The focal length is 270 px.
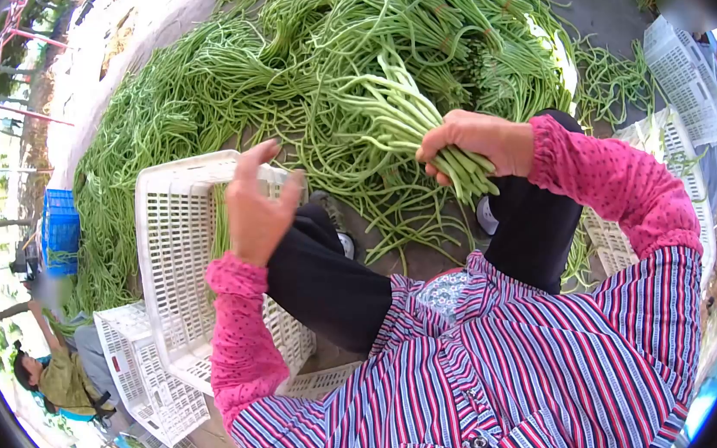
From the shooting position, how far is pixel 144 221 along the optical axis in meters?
0.546

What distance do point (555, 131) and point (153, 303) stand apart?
89.7 centimetres

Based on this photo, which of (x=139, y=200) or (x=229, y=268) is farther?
(x=139, y=200)

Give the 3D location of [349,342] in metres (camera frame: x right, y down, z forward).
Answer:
(-0.013, 0.189, 0.395)

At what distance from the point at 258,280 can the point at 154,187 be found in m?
0.588

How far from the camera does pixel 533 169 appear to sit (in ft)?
0.704

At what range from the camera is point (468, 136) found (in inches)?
8.96

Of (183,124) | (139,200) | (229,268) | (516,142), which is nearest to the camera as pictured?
(516,142)

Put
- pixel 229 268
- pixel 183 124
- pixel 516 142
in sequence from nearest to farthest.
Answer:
pixel 516 142
pixel 229 268
pixel 183 124

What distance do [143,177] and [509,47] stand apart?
99.1 centimetres

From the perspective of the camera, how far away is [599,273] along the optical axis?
670 millimetres

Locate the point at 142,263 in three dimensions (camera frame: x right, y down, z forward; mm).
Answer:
(-586, 116, 542)

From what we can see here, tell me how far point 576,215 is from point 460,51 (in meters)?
0.413

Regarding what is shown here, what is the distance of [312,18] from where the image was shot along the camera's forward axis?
648mm

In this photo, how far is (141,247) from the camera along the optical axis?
0.536 meters

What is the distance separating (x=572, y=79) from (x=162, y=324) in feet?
4.610

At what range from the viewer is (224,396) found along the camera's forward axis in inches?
9.56

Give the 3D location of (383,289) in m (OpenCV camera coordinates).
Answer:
(0.040, 0.106, 0.422)

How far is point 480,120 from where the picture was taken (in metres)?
0.220

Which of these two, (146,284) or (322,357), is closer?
(146,284)

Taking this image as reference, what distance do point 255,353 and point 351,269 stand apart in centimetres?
19.2

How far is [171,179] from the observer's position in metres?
0.624
